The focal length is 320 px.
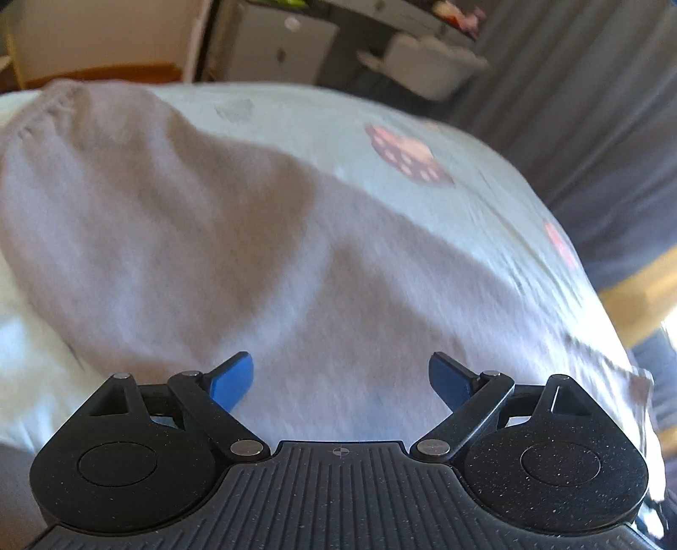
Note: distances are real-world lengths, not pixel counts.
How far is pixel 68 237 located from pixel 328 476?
236 mm

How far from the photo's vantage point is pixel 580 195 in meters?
1.044

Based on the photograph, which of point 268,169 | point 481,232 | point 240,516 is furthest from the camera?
point 481,232

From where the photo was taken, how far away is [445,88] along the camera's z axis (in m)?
1.249

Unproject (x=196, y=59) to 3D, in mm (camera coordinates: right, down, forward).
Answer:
(-619, -959, 1042)

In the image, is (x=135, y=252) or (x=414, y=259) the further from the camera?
(x=414, y=259)

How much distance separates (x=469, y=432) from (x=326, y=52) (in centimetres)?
145.2

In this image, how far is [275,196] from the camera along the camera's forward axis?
0.785 feet

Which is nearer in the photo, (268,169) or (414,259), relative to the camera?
(268,169)

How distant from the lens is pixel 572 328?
39.8 centimetres

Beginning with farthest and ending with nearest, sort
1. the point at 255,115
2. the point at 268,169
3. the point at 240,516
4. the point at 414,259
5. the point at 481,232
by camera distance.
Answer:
the point at 481,232 > the point at 255,115 > the point at 414,259 > the point at 268,169 > the point at 240,516

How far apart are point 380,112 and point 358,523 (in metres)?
0.550

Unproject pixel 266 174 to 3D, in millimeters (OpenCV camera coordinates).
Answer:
(-57, -83, 243)

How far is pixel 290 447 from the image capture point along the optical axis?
0.061m

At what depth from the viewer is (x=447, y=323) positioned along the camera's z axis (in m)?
0.261

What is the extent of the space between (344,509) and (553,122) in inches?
63.63

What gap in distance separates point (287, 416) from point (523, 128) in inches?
63.37

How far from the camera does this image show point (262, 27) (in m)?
0.921

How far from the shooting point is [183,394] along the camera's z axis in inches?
3.07

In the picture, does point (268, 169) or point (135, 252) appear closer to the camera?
point (135, 252)

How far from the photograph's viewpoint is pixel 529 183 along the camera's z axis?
1.241 metres

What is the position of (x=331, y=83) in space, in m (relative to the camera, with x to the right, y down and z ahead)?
(-0.025, -0.966, 1.367)

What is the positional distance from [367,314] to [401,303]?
0.115 feet
